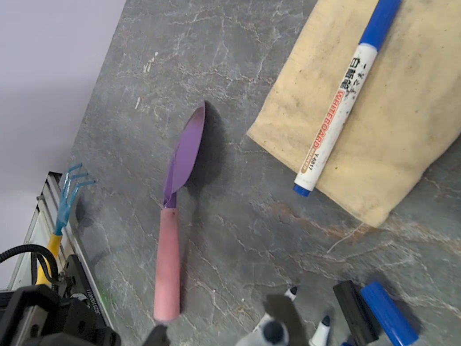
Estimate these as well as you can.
(1) What direction should the gripper shift laterally to get closer to the blue pen cap at 384,14?
Solution: right
(2) Imagine the robot picked up the purple trowel and placed it at the blue pen cap at 384,14. Would it have moved the object closer to the camera or farther from the camera?
Solution: closer
(3) which direction does the purple trowel need to be dragged to reach the blue pen cap at 384,14, right or left?
Solution: right
(4) Considering only vertical motion in the image, which direction moves the gripper toward the blue pen cap at 384,14?
Solution: up
